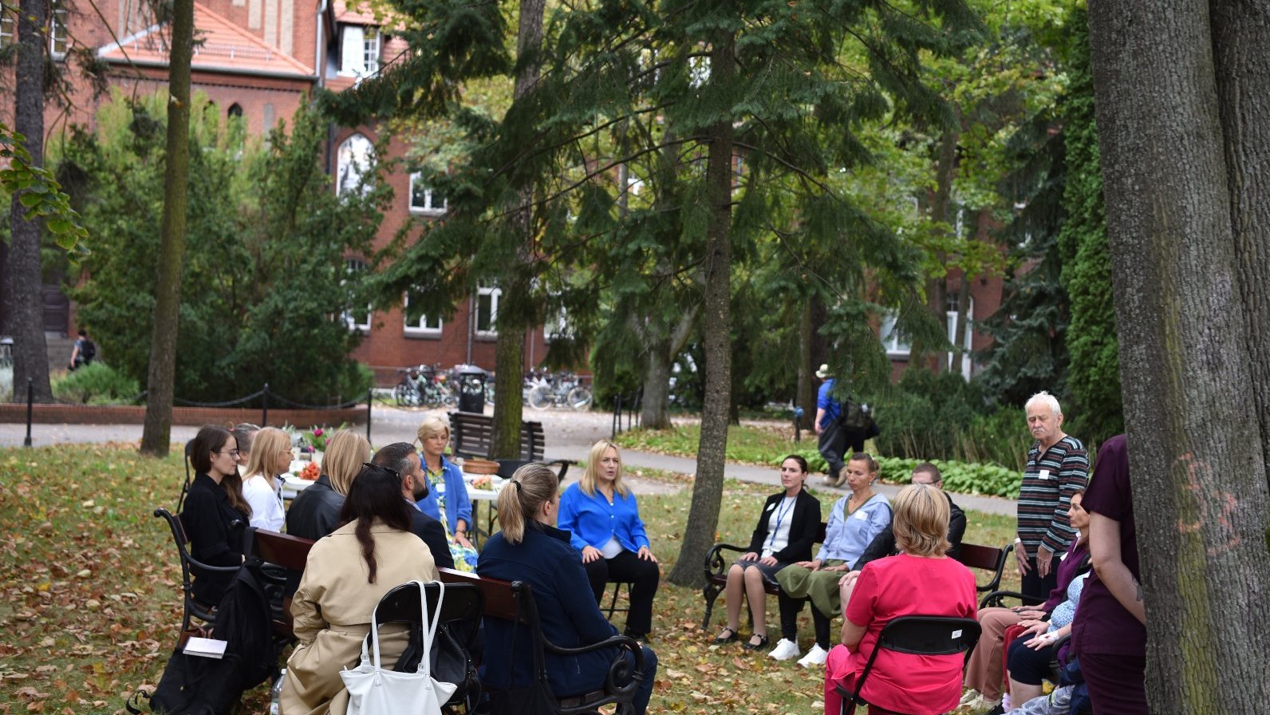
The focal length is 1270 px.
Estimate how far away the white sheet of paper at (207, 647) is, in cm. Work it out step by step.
Edge pixels: (185, 644), (225, 650)
Actual span ≈ 20.1 cm
Span in pixels = √((225 - 185)² + (650 - 644)²) = 40 px
Depth = focal length · actual span / span in pixels = 1270 · 20.1 / 40 = 638.2 cm
